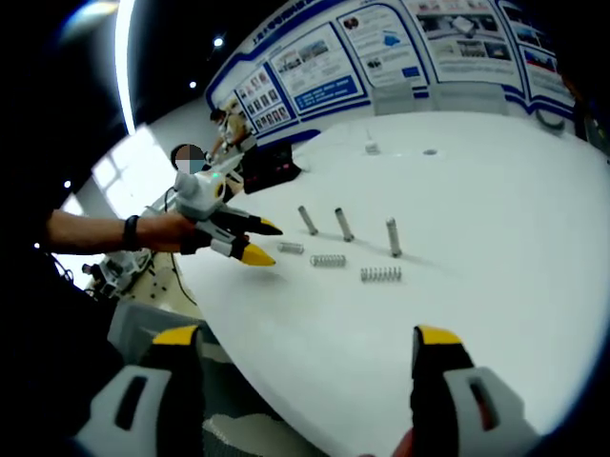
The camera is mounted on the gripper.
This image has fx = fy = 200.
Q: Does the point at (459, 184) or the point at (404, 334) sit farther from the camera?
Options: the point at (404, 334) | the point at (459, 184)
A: the point at (459, 184)
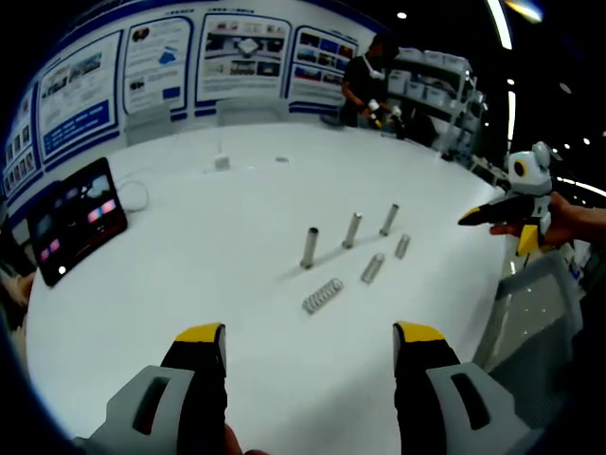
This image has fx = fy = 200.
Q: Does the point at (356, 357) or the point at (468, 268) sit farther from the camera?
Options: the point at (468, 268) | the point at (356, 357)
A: the point at (468, 268)
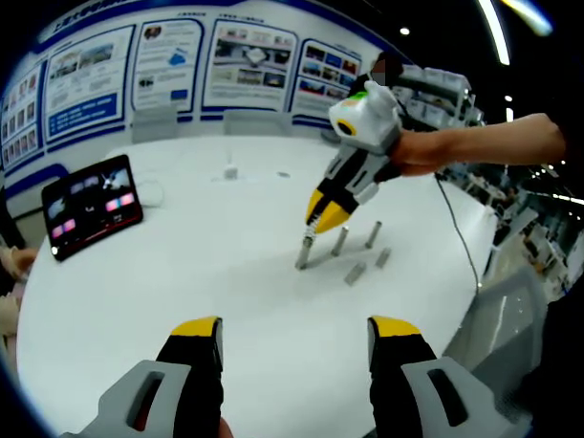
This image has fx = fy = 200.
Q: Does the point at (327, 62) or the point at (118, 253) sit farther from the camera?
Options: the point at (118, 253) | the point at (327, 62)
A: the point at (327, 62)
